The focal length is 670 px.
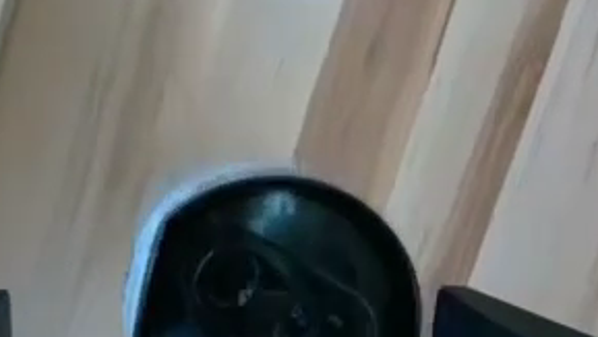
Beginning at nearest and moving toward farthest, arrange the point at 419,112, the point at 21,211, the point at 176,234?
the point at 176,234, the point at 21,211, the point at 419,112

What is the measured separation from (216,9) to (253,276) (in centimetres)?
17.4

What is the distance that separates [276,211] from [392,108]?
174 mm

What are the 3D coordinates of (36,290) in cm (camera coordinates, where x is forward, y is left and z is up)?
(26.2, 10.8, -5.0)

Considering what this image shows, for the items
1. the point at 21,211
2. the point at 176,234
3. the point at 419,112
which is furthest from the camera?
the point at 419,112

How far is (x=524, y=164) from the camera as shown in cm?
30.1

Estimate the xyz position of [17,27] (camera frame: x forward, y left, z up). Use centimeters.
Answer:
(25.5, 11.2, 5.7)

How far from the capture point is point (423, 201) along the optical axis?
29.3 cm

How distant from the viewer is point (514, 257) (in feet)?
0.992

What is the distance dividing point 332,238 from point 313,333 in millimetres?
18

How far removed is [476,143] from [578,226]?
0.057m

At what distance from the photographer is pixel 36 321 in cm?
26.2

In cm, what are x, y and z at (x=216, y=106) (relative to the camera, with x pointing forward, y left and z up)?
(27.3, 3.4, 2.5)

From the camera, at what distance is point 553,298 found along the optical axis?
1.007 ft

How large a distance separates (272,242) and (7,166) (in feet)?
0.581

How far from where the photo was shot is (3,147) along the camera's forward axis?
0.841ft

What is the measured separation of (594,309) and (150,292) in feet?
0.813

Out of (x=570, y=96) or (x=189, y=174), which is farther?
(x=570, y=96)

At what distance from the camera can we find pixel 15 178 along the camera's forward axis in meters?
0.258

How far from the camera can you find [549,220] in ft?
0.999

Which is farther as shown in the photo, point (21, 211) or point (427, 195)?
point (427, 195)

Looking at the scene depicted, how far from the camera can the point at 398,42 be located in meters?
0.287

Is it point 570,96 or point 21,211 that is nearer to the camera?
point 21,211
